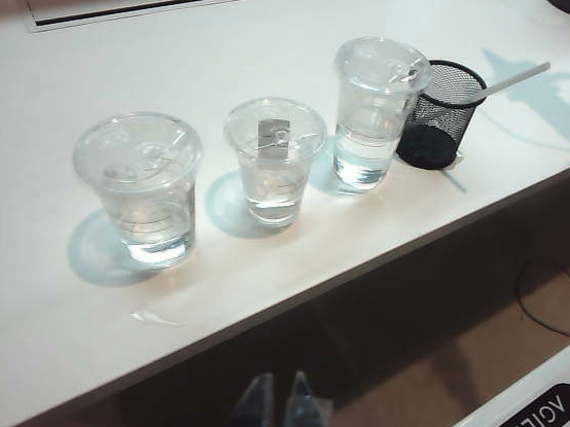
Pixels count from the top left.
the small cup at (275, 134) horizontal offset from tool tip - Left by 4.5 cm
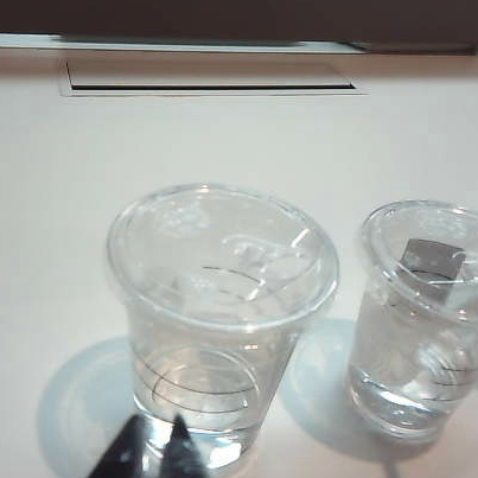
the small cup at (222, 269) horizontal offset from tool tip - Right by 1.3 cm
